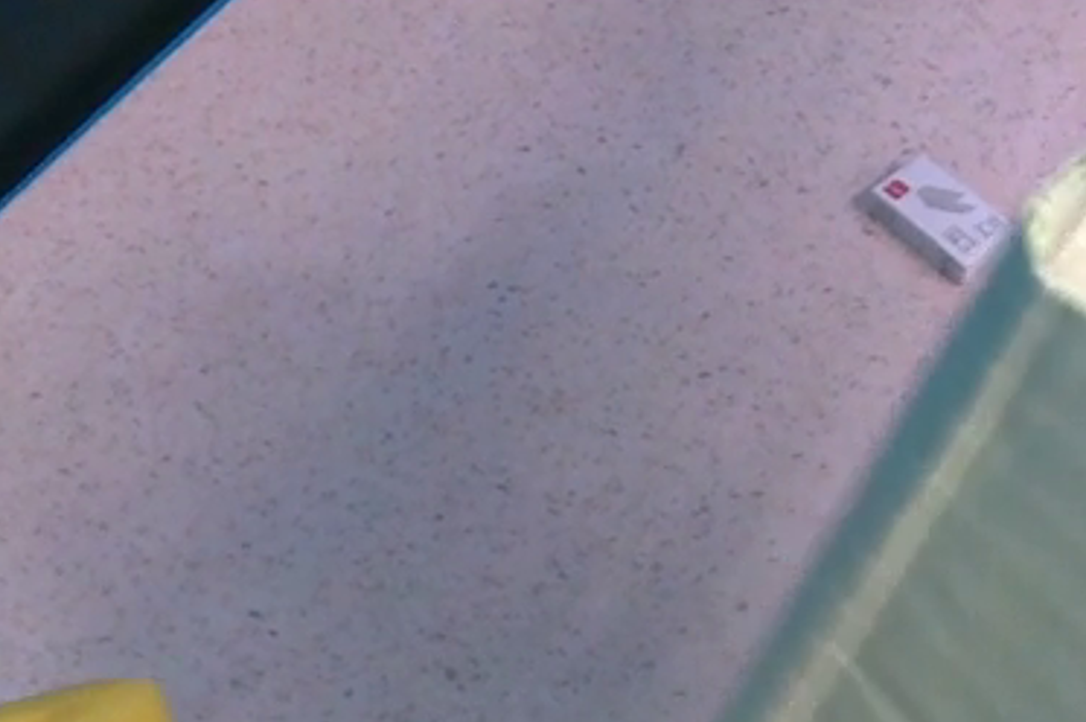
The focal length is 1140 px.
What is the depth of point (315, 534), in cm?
45.6
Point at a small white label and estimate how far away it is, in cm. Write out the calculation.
Location: (930, 211)
Edges: (913, 244), (964, 184)
Size in the image = √((964 - 913)² + (244 - 184)²) = 79 px
Physical size ≈ 3.4 cm
Depth = focal length · physical size / size in the image = 1140 · 3.4 / 79 = 49.1 cm
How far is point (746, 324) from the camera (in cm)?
47.8
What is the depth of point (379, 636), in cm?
43.0
